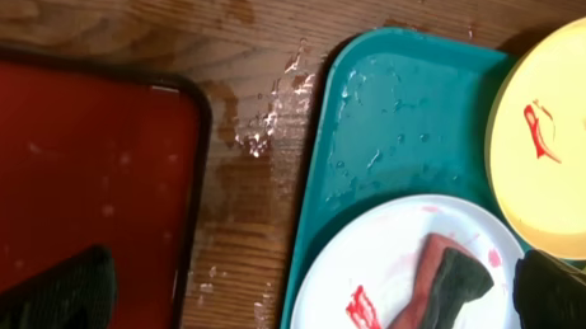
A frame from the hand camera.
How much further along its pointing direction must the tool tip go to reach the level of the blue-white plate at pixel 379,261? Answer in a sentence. Along where the gripper points, the separation between its tips and the blue-white plate at pixel 379,261 is 15.4 cm.
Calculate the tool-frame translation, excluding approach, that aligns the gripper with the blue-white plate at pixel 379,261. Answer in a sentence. The sideways and vertical offset from the gripper's axis to the blue-white plate at pixel 379,261 is 4.6 cm right and 15.1 cm down.
